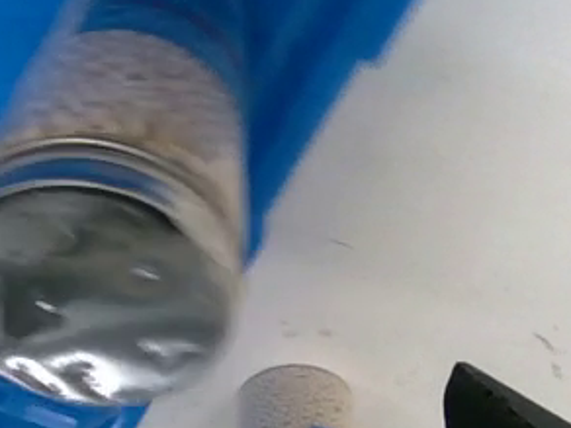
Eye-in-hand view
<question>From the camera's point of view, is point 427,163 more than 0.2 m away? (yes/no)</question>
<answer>Yes</answer>
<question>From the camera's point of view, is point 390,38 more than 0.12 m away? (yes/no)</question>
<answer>Yes</answer>
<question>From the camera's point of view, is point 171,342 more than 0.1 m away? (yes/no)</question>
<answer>Yes</answer>
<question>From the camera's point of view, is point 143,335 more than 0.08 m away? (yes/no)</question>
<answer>Yes</answer>
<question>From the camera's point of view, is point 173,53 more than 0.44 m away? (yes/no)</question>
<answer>No</answer>
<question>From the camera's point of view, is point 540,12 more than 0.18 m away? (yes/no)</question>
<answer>Yes</answer>
